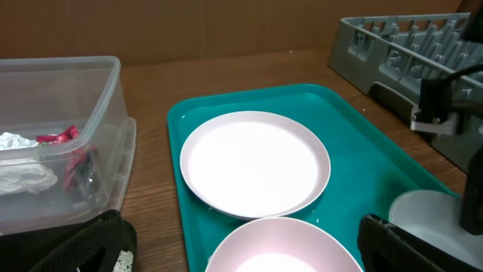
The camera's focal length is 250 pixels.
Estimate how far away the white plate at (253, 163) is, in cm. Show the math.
True span ≈ 18.2 cm
Edges: (179, 165), (330, 165)
Span in pixels = 330 − 179 = 151 px
Distance = focal length × true span ÷ span in pixels = 250 × 18.2 ÷ 151 = 30.1 cm
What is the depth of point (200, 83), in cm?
49.8
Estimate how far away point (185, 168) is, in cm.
29.4
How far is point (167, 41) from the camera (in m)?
0.552
